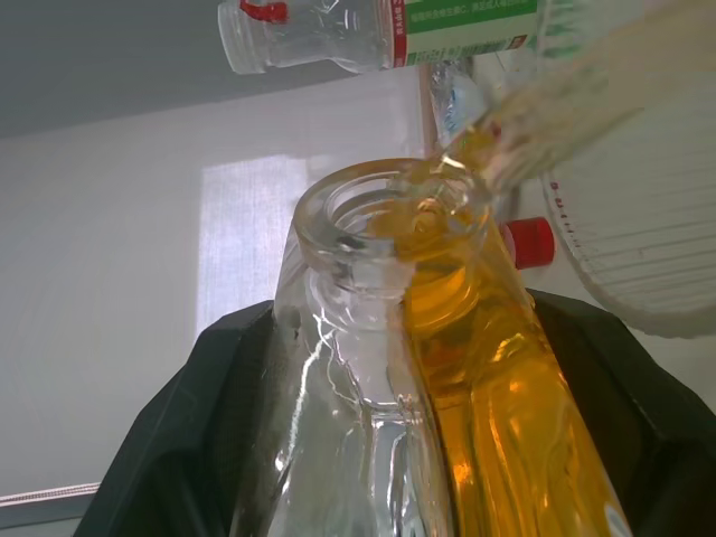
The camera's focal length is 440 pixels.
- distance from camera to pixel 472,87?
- 38.7 centimeters or so.
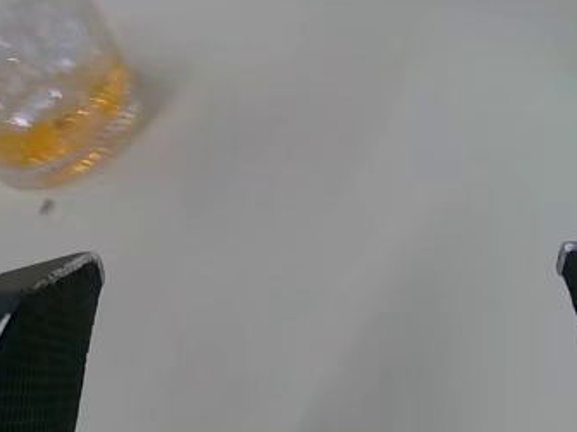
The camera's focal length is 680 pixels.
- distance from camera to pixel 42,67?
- 22.3 centimeters or so.
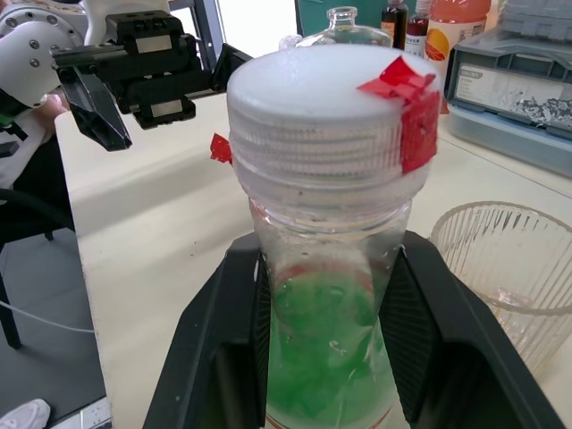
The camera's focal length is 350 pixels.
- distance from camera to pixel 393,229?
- 6.7 centimeters or so.
